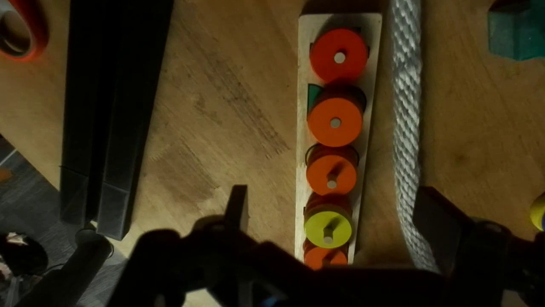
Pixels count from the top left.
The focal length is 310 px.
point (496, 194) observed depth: 25.0 centimeters
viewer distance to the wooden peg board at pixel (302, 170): 25.1 centimeters
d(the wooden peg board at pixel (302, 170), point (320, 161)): 3.3 centimeters
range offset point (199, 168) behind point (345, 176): 5.1 centimeters
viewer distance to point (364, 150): 23.6 centimeters
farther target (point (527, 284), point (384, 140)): point (384, 140)
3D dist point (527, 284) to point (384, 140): 14.2 centimeters
